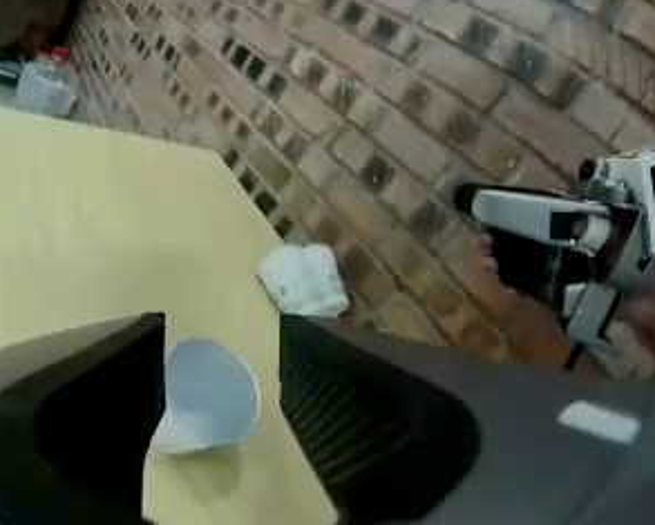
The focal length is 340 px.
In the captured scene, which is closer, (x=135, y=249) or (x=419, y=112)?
(x=135, y=249)

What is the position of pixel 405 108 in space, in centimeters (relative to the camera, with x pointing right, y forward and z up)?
(12.3, 47.1, 21.5)

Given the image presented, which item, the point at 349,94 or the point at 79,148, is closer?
the point at 79,148

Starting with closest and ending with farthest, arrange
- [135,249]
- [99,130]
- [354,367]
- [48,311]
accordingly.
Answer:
[354,367]
[48,311]
[135,249]
[99,130]

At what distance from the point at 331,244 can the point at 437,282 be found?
16.9 cm

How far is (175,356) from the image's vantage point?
23.2 cm

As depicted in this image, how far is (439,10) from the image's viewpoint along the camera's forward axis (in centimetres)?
41.6

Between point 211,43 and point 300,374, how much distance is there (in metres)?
0.808

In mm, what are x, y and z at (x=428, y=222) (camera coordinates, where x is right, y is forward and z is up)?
(139, 484, 51)

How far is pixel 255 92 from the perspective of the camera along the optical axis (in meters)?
0.600

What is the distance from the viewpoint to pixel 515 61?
389mm

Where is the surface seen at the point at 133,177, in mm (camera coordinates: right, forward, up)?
(-279, 425, 114)

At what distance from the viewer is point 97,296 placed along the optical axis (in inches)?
11.17

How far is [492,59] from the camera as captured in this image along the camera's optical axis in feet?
1.315

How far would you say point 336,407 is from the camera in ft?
0.293

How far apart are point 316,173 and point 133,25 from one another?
94.4 cm

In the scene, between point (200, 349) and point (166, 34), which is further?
point (166, 34)

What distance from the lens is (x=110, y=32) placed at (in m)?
0.924

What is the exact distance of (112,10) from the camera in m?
0.911

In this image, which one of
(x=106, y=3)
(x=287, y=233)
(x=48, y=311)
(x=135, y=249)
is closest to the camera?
(x=48, y=311)

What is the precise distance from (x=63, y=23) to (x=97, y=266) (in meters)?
1.925

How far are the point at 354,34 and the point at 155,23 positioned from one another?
2.354ft

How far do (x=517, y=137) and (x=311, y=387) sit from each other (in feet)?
1.436
